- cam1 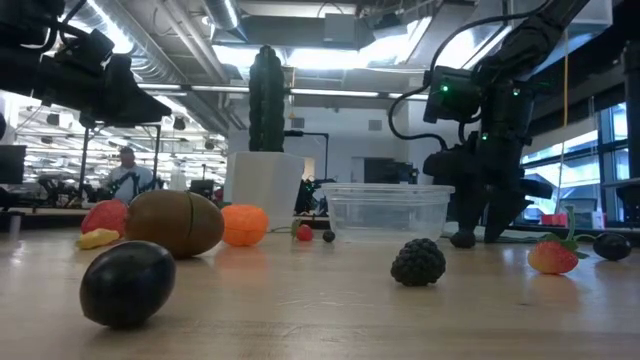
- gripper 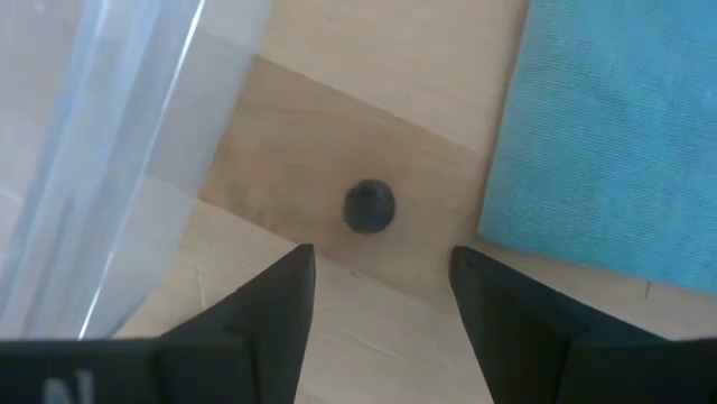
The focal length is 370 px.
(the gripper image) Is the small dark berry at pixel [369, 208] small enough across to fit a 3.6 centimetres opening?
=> yes
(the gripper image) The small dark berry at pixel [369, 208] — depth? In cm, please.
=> ~10.2 centimetres
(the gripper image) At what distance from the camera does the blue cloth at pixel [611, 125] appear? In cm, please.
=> ~9.2 centimetres
